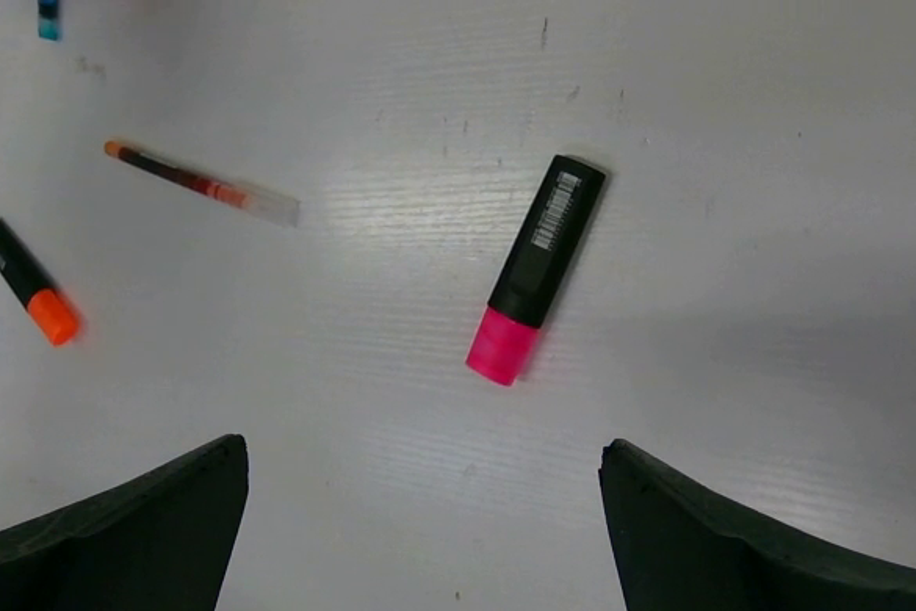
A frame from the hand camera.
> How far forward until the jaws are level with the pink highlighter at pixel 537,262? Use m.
About 0.130 m.
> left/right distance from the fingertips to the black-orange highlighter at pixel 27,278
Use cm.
It comes to 29.1 cm left.
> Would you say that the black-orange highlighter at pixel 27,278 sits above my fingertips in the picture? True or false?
True.
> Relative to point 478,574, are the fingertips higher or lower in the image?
In the image, the fingertips appear higher than point 478,574.
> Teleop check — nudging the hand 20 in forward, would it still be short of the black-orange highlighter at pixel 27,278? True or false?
False.
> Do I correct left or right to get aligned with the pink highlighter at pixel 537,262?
For the pink highlighter at pixel 537,262, it's right.
